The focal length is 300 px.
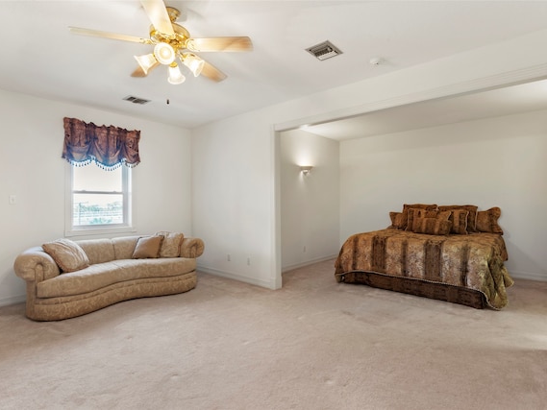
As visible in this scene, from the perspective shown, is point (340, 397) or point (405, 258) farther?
point (405, 258)

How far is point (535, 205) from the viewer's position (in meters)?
4.65

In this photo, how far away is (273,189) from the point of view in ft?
14.3

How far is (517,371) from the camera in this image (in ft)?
6.91

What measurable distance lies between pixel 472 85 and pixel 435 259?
83.0 inches

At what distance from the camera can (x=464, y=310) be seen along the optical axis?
11.0 feet

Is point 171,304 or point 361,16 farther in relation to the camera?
point 171,304

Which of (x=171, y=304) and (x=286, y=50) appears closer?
(x=286, y=50)

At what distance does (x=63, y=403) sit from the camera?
1.91 metres

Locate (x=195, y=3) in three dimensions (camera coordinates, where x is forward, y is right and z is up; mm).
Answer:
(2107, -536, 1396)

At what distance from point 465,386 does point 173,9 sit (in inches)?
128

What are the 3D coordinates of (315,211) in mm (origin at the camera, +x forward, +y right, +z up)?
(6246, 886, -139)

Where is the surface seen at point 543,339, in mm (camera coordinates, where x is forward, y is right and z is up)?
(2552, 2372, -1181)

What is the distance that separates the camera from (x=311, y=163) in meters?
6.10

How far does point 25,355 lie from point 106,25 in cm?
272

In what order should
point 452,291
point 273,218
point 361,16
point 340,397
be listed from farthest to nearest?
point 273,218 > point 452,291 > point 361,16 > point 340,397

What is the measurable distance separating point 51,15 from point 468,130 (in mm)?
5968

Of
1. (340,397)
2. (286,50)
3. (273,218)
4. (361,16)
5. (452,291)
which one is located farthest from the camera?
(273,218)

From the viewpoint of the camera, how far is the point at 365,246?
440cm

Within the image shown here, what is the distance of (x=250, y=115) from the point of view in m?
4.67

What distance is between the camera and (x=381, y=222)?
6326 millimetres

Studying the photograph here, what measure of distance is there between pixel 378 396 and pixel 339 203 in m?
5.28

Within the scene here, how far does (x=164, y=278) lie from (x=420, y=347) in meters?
3.13
